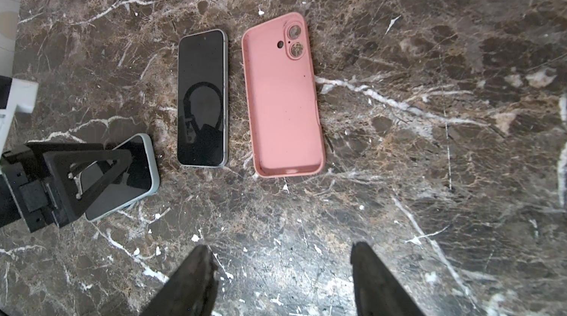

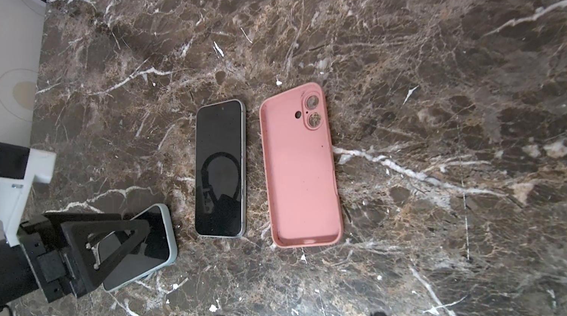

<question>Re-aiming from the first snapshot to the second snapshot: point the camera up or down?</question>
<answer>up</answer>
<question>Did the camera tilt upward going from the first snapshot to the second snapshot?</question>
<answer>yes</answer>
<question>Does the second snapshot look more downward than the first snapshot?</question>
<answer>no</answer>
